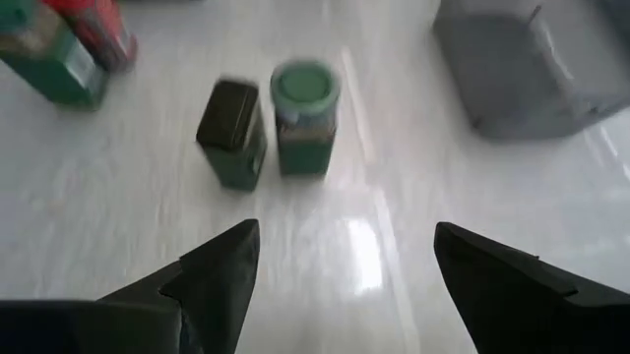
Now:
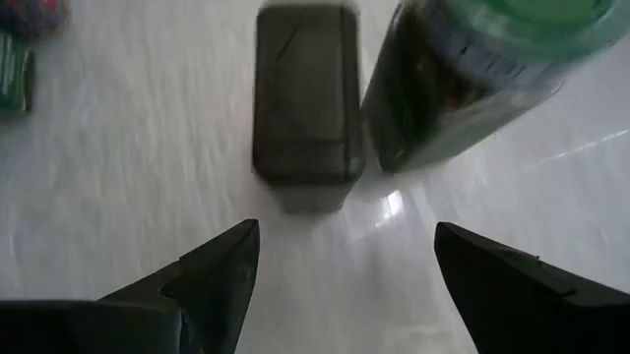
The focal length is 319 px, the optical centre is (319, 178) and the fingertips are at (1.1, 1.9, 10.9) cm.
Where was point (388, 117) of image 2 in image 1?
[277, 149]
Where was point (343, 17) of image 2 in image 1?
[249, 90]
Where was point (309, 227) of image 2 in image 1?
[233, 200]
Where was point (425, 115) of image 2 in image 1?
[281, 136]
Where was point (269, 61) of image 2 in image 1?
[214, 102]
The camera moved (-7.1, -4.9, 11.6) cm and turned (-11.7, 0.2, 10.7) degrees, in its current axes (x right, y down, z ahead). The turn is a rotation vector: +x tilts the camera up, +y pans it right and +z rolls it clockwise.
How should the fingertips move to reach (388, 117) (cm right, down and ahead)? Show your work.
Match in image 1: (277, 149)
Lens distortion: small
With the camera's turn undone = (277, 149) rotated by (11.7, -0.2, -10.7) degrees = (263, 90)
Parallax in x = 263 - 388 = -125 px
Pixels from centre = 263 - 319 = -56 px
Depth = (focal length * move right - pixels from centre * move ahead) / parallax = (319 * (-7.1) - (-56) * 11.6) / (-125) = (-2264.9 - (-649.6)) / (-125) = -1615.3 / (-125) = 12.9 cm
Right of the camera = (x - centre x) * depth / focal length = (388 - 319) * 12.9 / 319 = 2.8 cm
Down from the camera = (y - centre y) * depth / focal length = (117 - 178) * 12.9 / 319 = -2.5 cm
Offset = (right, down, depth) - fingertips = (2.8, -2.5, 12.9) - (1.1, 1.9, 10.9) = (1.7, -4.4, 2.0) cm
Between the fingers? no
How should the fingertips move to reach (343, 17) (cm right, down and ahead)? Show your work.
Match in image 1: (249, 90)
Lens distortion: small
With the camera's turn undone = (249, 90) rotated by (11.7, -0.2, -10.7) degrees = (220, 31)
Parallax in x = 220 - 343 = -123 px
Pixels from centre = 220 - 319 = -99 px
Depth = (focal length * move right - pixels from centre * move ahead) / parallax = (319 * (-7.1) - (-99) * 11.6) / (-123) = (-2264.9 - (-1148.4)) / (-123) = -1116.5 / (-123) = 9.1 cm
Right of the camera = (x - centre x) * depth / focal length = (343 - 319) * 9.1 / 319 = 0.7 cm
Down from the camera = (y - centre y) * depth / focal length = (17 - 178) * 9.1 / 319 = -4.6 cm
Offset = (right, down, depth) - fingertips = (0.7, -4.6, 9.1) - (1.1, 1.9, 10.9) = (-0.4, -6.5, -1.8) cm
Between the fingers? no
